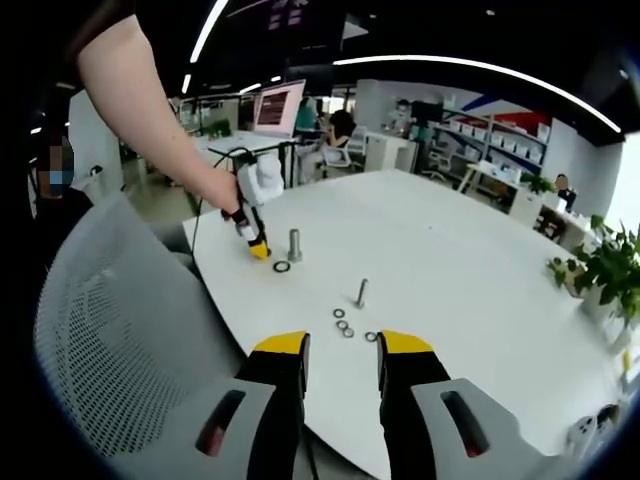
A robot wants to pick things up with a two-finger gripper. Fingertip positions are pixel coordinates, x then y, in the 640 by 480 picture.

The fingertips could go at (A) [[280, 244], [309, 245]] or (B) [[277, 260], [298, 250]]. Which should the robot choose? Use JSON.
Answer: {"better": "A", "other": "misses"}

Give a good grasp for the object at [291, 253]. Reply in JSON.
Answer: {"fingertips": [[281, 244], [308, 243]]}

